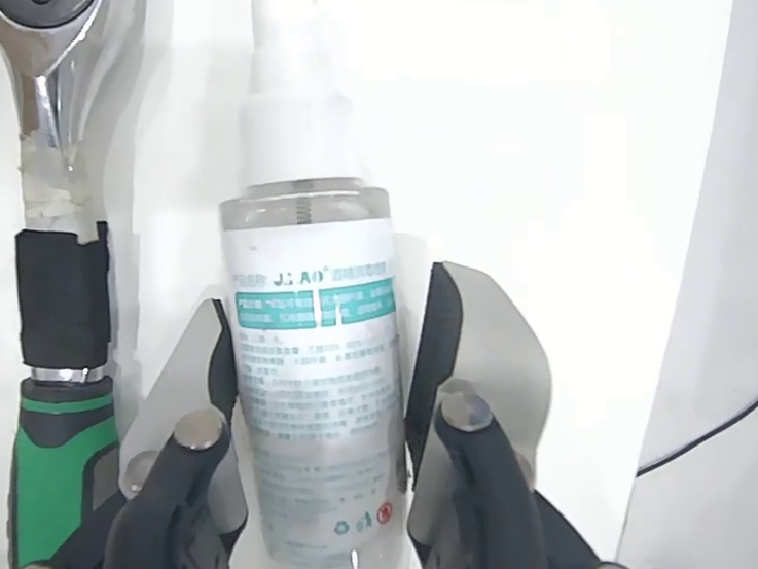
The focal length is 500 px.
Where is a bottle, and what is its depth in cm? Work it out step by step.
Position in the image: (310, 238)
Edge pixels: (229, 299), (393, 286)
Size in pixels = √((393 - 229)² + (299 - 286)²) = 165 px
Real size ≈ 3.3 cm
Distance = focal length · real size / size in pixels = 500 · 3.3 / 165 = 10.0 cm
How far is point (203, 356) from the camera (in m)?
0.101
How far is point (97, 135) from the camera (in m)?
0.131
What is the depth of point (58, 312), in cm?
12.0
